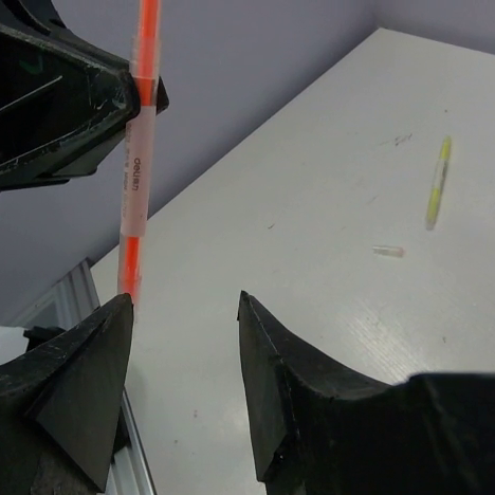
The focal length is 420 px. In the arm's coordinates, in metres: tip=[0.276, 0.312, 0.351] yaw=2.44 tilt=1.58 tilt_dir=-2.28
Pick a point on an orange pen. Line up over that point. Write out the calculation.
Orange pen: at (146, 41)
Going straight down, the gripper lands at: (390, 485)
Error right in the picture ≈ 0.024 m (measured parallel to the ground, though from here the point appears left of the landing spot)
Error up in the picture ≈ 0.058 m
Picture right, in the arm's axes = (cos(yaw), sin(yaw)) = (cos(2.44), sin(2.44)) = (-0.764, 0.645)
Picture up, in the arm's axes = (-sin(yaw), cos(yaw)) = (-0.645, -0.764)
Move = error right × picture right + error up × picture up = 0.024 × (-0.764, 0.645) + 0.058 × (-0.645, -0.764) = (-0.056, -0.029) m
Target = tip + move = (0.276, 0.312) + (-0.056, -0.029) = (0.220, 0.283) m
Distance to move = √((-0.056)² + (-0.029)²) = 0.063 m
Lined up already (within 0.02 m)? 0.063 ≥ 0.02, so no
